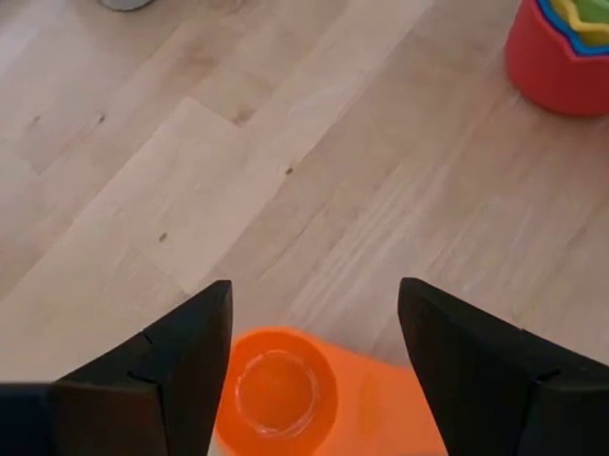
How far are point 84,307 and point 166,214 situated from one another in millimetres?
71

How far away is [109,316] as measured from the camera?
0.226m

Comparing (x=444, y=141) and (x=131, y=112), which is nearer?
(x=444, y=141)

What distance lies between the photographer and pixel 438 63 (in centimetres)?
25.6

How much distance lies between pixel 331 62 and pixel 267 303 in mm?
158

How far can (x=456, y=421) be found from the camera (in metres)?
0.081

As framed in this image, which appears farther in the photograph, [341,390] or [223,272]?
[223,272]

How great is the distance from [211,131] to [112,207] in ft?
0.256

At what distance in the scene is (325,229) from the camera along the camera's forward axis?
230mm

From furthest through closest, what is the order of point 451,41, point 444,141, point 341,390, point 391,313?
point 451,41 > point 444,141 > point 391,313 > point 341,390

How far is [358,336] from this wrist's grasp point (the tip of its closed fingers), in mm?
109

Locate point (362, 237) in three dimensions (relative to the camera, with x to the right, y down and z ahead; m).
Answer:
(0.031, 0.005, 0.226)

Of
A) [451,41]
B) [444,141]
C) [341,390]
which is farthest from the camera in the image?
[451,41]

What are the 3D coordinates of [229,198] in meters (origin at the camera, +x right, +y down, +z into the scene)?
(-0.045, -0.018, 0.242)

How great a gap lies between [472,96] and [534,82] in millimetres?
32

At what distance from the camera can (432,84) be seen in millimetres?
252

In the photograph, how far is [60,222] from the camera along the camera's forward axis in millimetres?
249

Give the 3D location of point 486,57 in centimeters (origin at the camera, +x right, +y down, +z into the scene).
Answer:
(10.9, -10.3, 25.4)

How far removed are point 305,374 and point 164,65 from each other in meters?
0.224

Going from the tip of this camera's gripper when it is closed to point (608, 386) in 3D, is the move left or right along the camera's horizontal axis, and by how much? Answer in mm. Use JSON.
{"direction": "right", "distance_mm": 35}

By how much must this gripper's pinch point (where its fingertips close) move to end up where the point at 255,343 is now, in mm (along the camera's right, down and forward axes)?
(-26, 34, 80)

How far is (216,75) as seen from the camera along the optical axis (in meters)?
0.272

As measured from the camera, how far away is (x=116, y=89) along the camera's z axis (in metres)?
0.278

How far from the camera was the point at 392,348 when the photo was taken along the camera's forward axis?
0.206 meters

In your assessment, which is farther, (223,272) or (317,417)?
(223,272)

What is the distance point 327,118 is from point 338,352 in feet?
0.461

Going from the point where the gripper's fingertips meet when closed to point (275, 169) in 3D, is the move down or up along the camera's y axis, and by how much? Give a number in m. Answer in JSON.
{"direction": "up", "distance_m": 0.055}
